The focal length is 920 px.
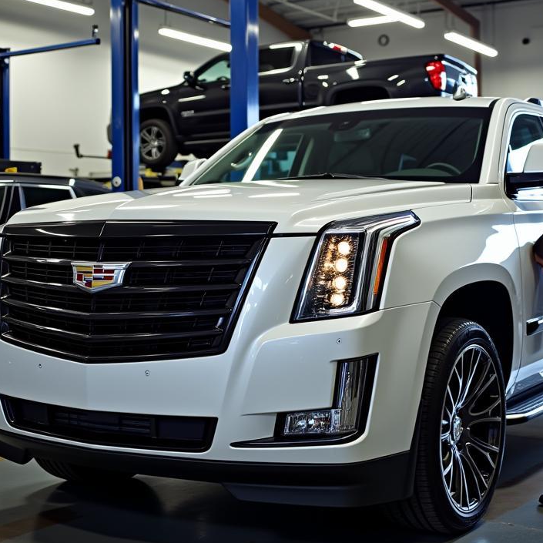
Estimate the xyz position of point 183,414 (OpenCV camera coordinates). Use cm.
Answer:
(-30, 48, 314)

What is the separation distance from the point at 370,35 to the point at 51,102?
10.8m

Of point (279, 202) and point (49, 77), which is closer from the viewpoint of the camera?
point (279, 202)

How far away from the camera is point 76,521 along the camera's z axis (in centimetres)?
399

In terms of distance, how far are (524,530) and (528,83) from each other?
2256 cm

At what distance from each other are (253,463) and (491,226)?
5.13 feet

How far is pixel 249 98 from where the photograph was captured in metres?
8.54

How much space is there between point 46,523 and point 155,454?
1031mm

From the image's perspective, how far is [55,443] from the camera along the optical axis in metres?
3.46

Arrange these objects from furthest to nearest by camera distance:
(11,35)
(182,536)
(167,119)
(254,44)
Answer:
(11,35), (167,119), (254,44), (182,536)

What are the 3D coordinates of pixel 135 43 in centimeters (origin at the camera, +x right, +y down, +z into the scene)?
(-135, -227, 921)

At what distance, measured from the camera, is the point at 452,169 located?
430 cm

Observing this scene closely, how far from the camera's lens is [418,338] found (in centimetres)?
327

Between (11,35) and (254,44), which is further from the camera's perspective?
(11,35)

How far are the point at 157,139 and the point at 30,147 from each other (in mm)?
7550

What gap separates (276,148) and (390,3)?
69.1 ft

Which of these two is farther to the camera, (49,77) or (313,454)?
(49,77)

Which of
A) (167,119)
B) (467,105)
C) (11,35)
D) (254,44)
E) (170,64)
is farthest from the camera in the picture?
(170,64)

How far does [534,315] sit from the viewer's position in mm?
4419

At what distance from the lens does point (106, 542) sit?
12.1ft

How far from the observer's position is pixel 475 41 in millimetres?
21980

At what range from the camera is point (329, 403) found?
305 cm

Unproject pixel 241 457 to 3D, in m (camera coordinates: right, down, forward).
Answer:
(-0.10, 0.62, 3.11)
